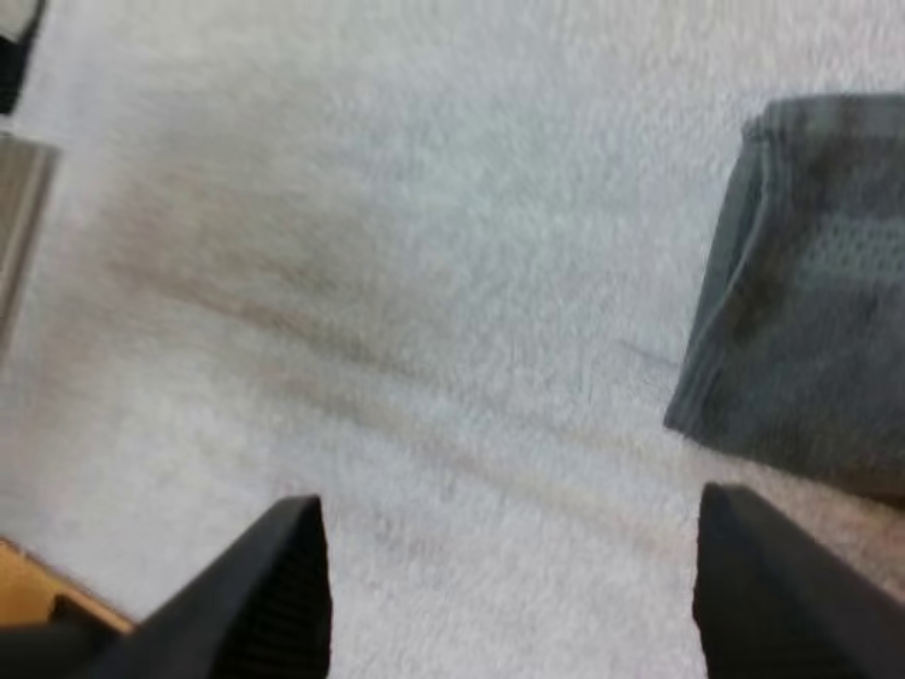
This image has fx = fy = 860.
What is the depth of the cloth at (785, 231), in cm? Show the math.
Physical span ≈ 14.5 cm
Edge pixels: (785, 101), (785, 468)
Apparent span = 468 - 101 = 367 px
Depth = focal length * physical span / apparent span = 860 * 14.5 / 367 = 34.0 cm
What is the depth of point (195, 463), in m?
0.494
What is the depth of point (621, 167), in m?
0.384
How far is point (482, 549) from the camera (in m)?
0.390
